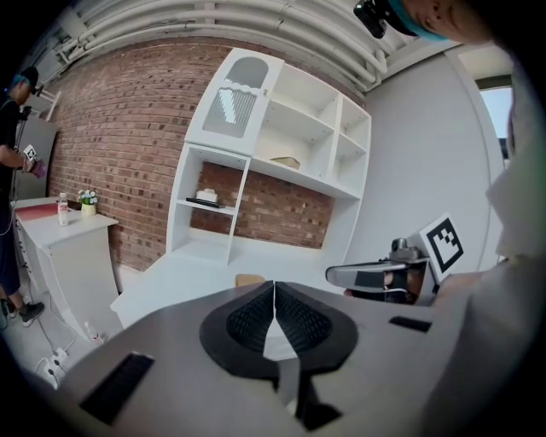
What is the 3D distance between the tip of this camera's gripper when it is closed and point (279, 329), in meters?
0.335

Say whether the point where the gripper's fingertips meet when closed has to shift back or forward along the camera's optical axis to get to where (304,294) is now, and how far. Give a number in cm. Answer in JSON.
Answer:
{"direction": "back", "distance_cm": 3.4}

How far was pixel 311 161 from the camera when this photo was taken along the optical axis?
80.6cm

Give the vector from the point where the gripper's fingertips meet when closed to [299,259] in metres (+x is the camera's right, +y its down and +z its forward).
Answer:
(0.178, 0.249, 0.764)

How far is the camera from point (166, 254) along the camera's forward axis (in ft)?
1.578

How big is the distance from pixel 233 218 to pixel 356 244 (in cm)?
106.2

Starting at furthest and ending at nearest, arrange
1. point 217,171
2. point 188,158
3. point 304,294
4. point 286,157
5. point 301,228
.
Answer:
1. point 301,228
2. point 217,171
3. point 286,157
4. point 188,158
5. point 304,294

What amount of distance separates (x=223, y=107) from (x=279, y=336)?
880 millimetres

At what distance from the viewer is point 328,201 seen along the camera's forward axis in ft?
3.459

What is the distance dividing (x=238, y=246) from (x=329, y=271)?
713 mm

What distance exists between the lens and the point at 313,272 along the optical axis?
72.3 cm

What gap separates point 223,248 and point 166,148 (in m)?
0.783

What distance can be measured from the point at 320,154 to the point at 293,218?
0.501m

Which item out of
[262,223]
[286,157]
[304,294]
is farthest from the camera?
[262,223]

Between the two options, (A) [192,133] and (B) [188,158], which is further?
(B) [188,158]

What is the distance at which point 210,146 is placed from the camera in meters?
0.477

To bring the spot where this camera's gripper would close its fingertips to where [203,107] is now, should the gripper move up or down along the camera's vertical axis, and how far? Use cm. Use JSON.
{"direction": "up", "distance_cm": 54.3}

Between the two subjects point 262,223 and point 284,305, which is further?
point 262,223

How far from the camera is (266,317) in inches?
3.44

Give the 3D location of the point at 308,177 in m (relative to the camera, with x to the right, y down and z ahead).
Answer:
(0.185, -0.204, 0.639)

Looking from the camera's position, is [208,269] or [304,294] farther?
[208,269]

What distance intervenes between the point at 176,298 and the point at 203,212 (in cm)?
59.8

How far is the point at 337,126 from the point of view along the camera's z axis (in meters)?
0.622

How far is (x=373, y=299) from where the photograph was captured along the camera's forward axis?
135 millimetres

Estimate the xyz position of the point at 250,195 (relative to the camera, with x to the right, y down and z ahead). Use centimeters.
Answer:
(-15.3, -14.7, 86.9)

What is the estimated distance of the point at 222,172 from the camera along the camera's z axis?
2.608ft

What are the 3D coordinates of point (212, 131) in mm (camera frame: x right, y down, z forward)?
(-261, -372, 465)
